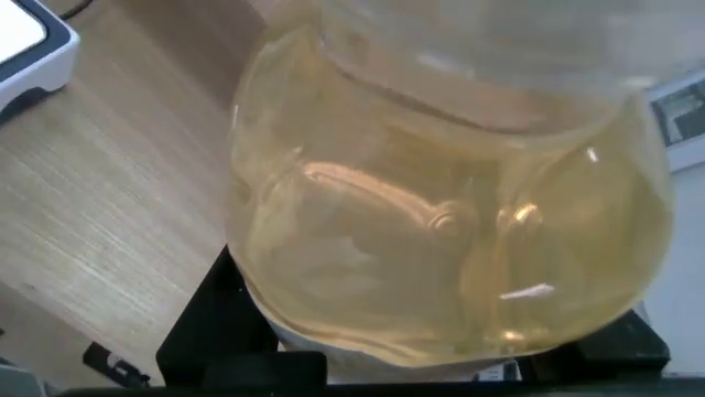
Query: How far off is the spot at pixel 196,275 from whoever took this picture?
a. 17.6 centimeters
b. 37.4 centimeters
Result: b
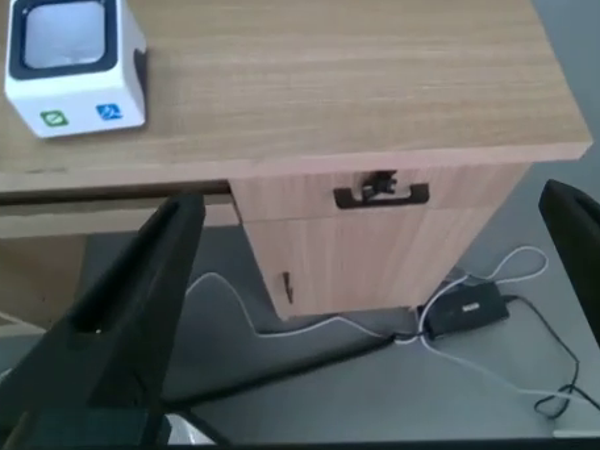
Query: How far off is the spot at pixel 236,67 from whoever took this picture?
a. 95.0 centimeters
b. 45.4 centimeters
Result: b
